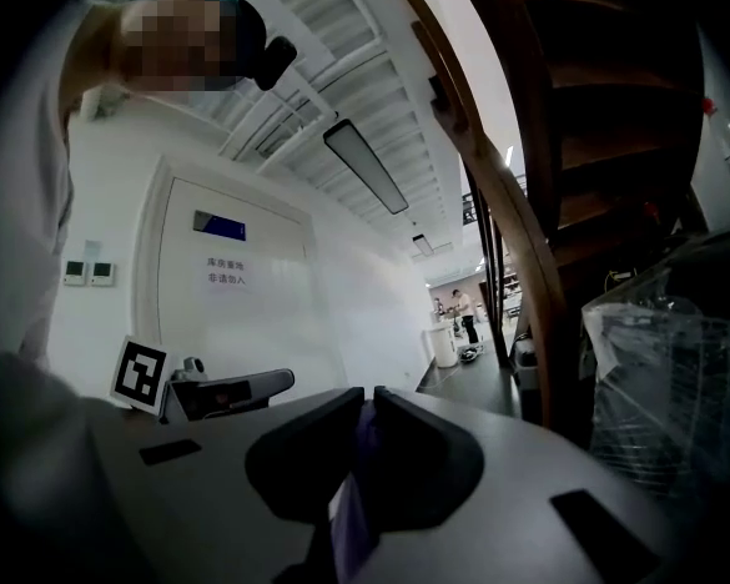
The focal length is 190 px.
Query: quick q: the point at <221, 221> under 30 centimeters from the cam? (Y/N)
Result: N
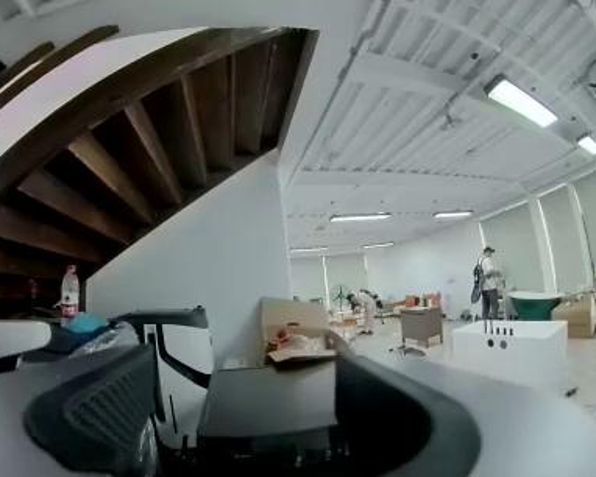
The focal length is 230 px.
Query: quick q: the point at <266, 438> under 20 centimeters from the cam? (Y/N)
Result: N
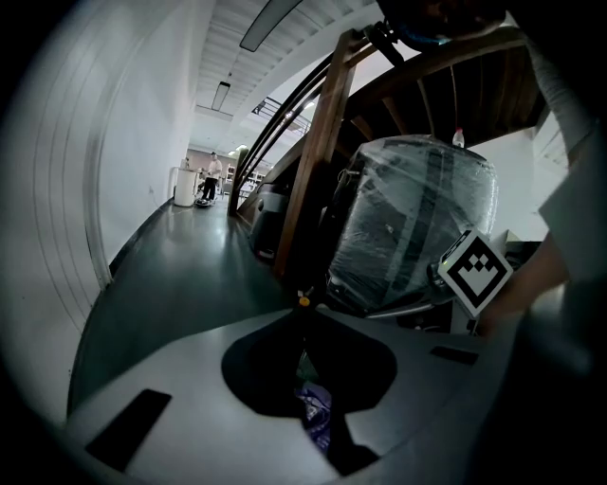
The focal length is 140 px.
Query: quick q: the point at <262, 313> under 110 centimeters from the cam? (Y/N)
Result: Y
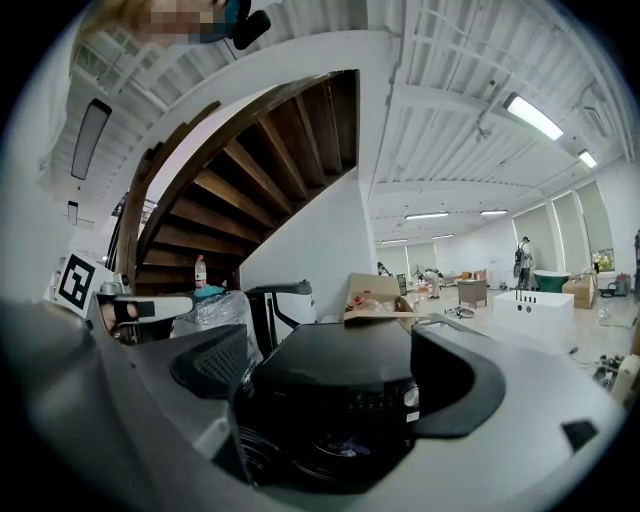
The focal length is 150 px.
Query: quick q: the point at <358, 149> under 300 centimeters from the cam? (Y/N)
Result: Y
